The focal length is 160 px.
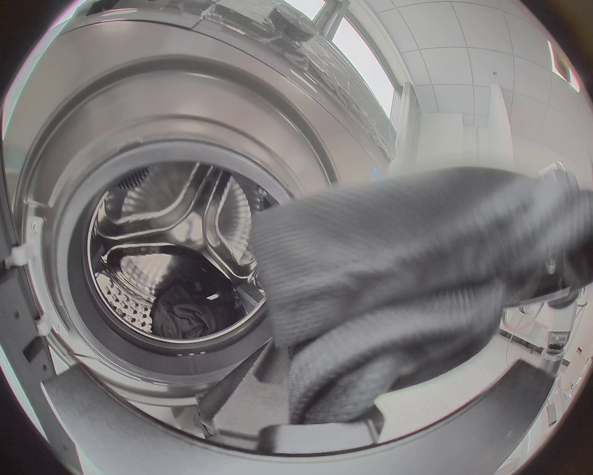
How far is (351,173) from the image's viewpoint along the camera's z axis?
22.1cm

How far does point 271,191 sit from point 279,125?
2.80 inches

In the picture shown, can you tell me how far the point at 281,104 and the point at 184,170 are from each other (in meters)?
0.308

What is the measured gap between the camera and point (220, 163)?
123 mm

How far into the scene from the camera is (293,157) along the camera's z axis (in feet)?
0.555

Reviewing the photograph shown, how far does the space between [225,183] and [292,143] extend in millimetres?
298

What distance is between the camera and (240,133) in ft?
0.426

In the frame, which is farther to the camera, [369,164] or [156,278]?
[156,278]

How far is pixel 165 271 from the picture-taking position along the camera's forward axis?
0.356 metres

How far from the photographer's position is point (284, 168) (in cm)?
16.7

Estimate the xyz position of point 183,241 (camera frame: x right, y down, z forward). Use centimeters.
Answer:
(-28.7, 1.1, 35.8)

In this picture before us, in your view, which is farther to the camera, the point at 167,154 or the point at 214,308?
the point at 214,308

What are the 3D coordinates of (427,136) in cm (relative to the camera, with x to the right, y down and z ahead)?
(207.3, -158.3, 182.4)

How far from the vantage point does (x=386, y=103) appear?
1.523 metres

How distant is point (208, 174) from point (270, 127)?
288 millimetres

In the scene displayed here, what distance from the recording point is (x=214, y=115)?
11.1cm

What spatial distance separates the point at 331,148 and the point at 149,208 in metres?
0.396

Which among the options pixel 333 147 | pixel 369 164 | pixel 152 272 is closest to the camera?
pixel 333 147

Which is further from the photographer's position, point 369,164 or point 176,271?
point 176,271

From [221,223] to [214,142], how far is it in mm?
323

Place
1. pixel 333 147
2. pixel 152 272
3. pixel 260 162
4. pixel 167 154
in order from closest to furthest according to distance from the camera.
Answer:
pixel 167 154
pixel 260 162
pixel 333 147
pixel 152 272

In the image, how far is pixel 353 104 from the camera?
17.3 centimetres

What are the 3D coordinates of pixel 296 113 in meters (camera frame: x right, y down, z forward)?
(0.000, -0.130, 0.145)
